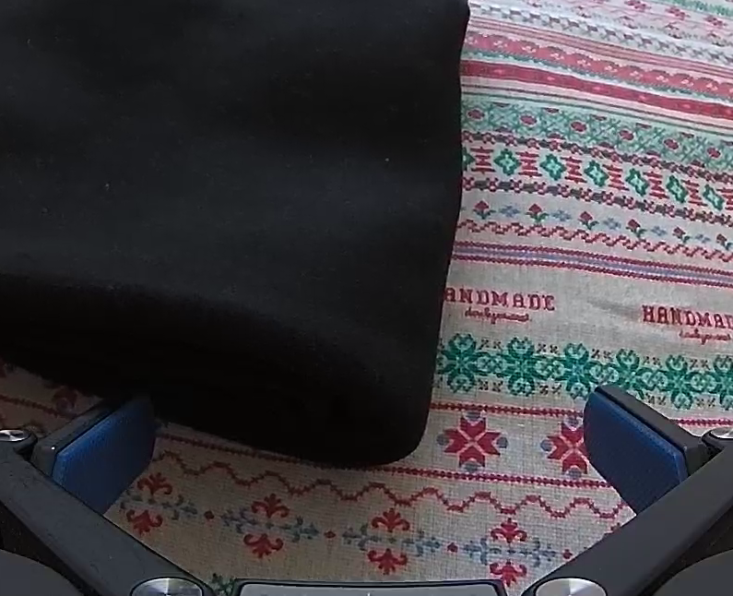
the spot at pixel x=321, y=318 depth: 14.5 cm
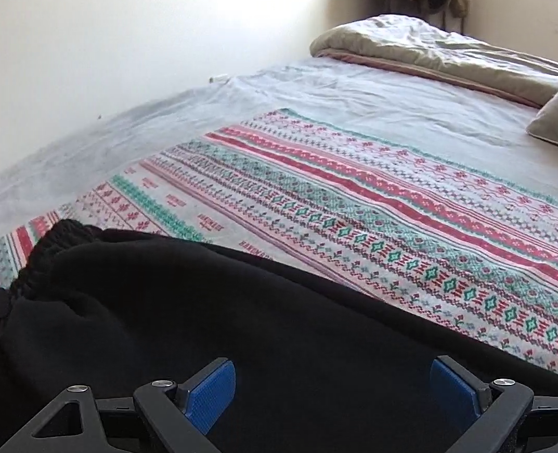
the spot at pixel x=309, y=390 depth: 19.0 cm
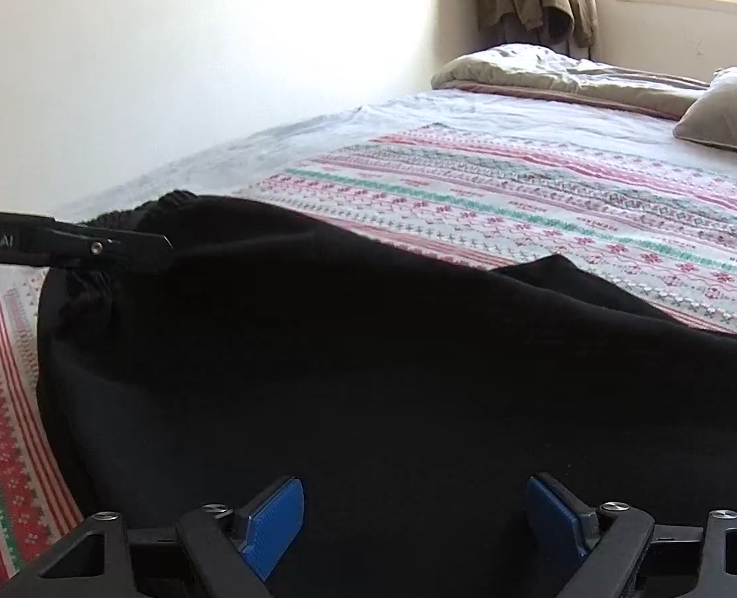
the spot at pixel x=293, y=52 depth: 158.8 cm
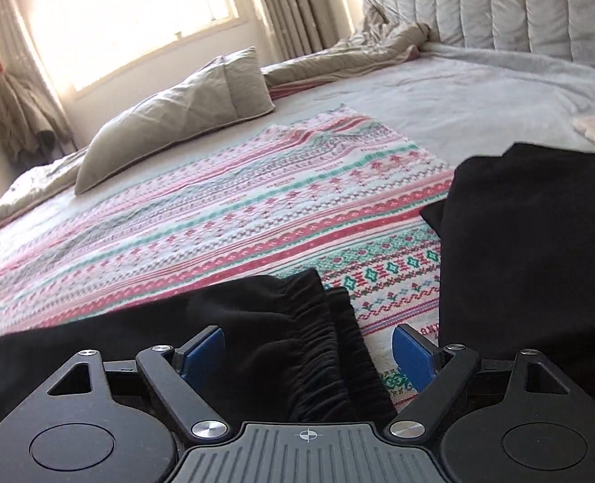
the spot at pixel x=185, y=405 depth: 6.4 cm
